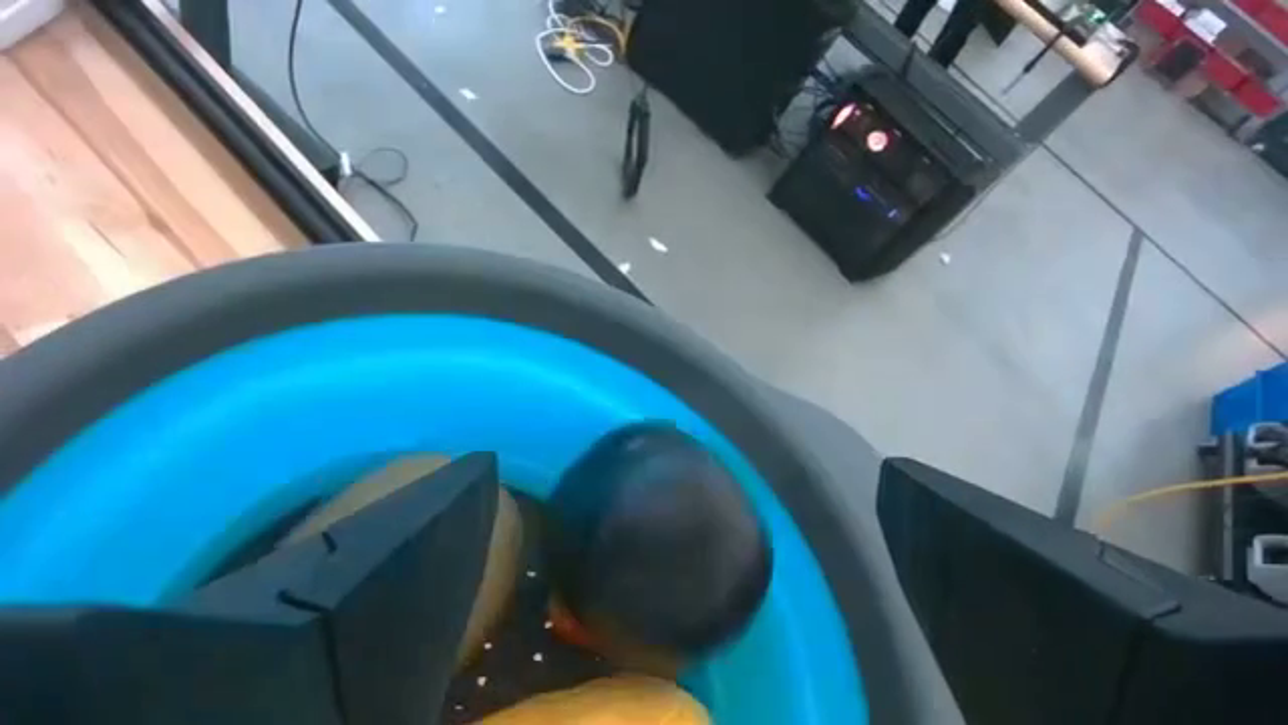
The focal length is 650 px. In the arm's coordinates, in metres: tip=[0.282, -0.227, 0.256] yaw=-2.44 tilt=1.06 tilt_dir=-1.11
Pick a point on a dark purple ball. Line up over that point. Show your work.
Dark purple ball: at (655, 528)
Going straight down, the gripper lands at: (592, 578)
Offset right in the image: about 0.012 m
Offset up in the image: about 0.011 m
Image right, in the arm's axes = (cos(yaw), sin(yaw)) = (cos(-2.44), sin(-2.44)) = (-0.764, -0.645)
Image up, in the arm's axes = (-sin(yaw), cos(yaw)) = (0.645, -0.764)
Move = offset right * image right + offset up * image up = 0.012 * (-0.764, -0.645) + 0.011 * (0.645, -0.764) = (-0.002, -0.016) m
Goal = tip + move = (0.282, -0.227) + (-0.002, -0.016) = (0.280, -0.243) m
Distance to move = sqrt((-0.002)^2 + (-0.016)^2) = 0.016 m
Lined up already (within 0.02 m)? 0.016 < 0.02, so yes
